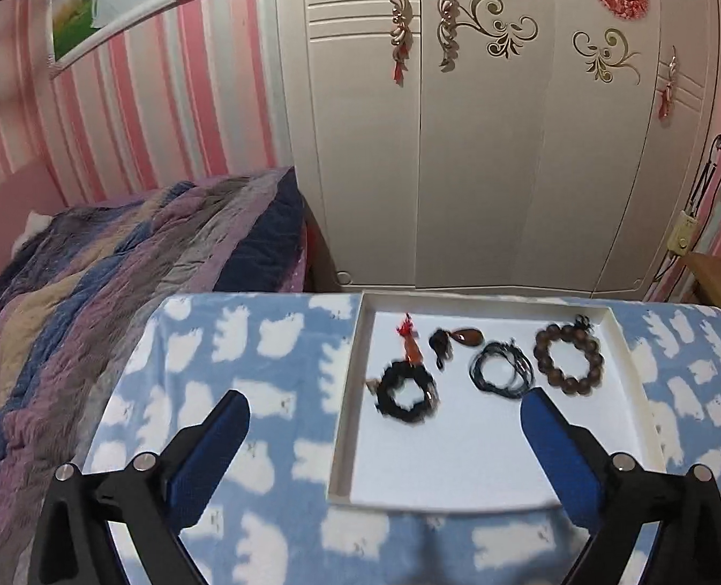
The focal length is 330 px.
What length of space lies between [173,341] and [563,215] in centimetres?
119.5

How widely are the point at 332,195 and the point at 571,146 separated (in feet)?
2.670

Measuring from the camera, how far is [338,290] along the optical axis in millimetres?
1326

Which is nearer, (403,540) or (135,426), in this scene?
(403,540)

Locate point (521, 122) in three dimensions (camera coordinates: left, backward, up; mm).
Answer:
(-476, -820, 519)

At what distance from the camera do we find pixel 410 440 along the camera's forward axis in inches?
11.21

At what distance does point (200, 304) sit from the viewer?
0.431m

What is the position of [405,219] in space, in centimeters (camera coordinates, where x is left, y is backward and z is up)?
(-14.9, -109.6, 24.7)

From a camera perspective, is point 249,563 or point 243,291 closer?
point 249,563

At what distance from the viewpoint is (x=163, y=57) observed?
1156 millimetres

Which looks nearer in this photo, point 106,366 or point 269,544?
point 269,544

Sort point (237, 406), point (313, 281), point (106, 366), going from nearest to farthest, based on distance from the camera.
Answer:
point (237, 406), point (106, 366), point (313, 281)

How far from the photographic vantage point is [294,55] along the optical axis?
0.756m

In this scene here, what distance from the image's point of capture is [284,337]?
382 mm

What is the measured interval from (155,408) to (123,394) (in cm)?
6.4

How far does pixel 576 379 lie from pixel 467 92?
82.5 cm

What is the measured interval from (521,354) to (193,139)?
1.829 meters

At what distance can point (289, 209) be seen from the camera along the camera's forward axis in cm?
102.9

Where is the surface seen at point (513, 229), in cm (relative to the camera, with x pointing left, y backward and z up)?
(-54.1, -107.6, 22.9)

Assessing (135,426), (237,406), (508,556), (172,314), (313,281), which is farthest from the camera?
(313,281)

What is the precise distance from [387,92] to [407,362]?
0.805m

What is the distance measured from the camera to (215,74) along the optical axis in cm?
125.5

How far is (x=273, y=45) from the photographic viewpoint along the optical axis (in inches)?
45.86
